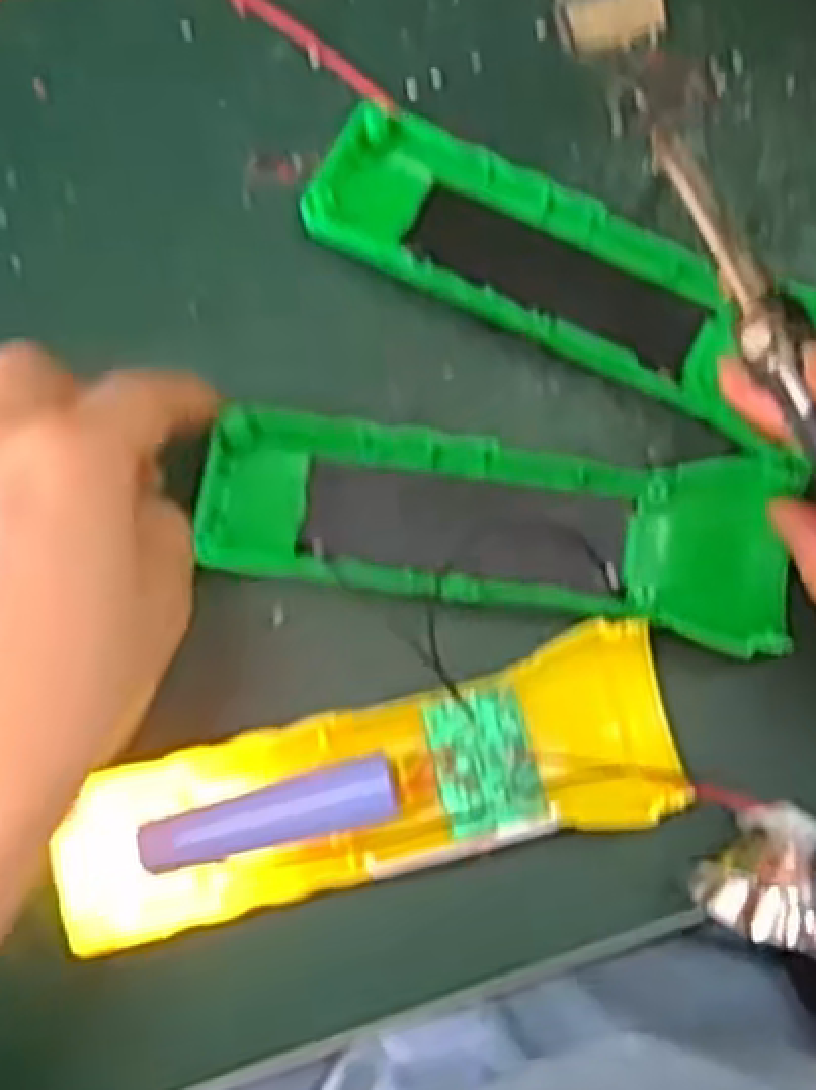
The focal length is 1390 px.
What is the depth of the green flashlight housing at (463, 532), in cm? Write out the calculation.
Edges: (192, 502), (787, 563)
Actual size ≈ 16.5 cm
Apparent size = sqrt((787 - 192)^2 + (563 - 502)^2) = 598 px
Depth = focal length * actual size / apparent size = 1390 * 16.5 / 598 = 38.4 cm
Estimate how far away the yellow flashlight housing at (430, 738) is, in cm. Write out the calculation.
Edges: (51, 859), (665, 713)
Actual size ≈ 16.5 cm
Apparent size = sqrt((665 - 51)^2 + (859 - 713)^2) = 631 px
Depth = focal length * actual size / apparent size = 1390 * 16.5 / 631 = 36.3 cm
